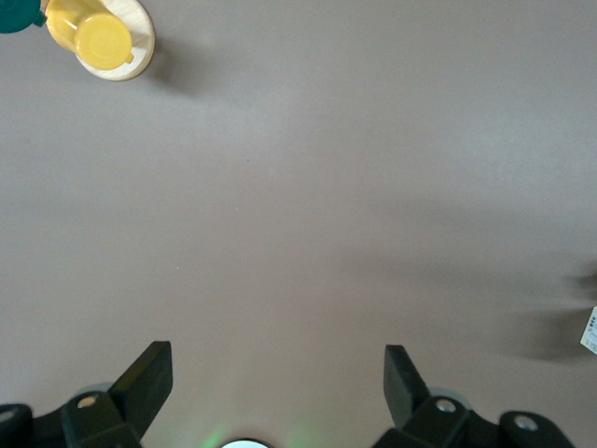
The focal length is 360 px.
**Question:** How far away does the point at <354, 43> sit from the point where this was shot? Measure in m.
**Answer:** 0.541

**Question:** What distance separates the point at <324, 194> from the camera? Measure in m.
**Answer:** 0.595

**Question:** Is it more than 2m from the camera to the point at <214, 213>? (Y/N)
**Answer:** N.

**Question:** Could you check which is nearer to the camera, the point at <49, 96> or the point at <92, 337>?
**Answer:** point at <49, 96>

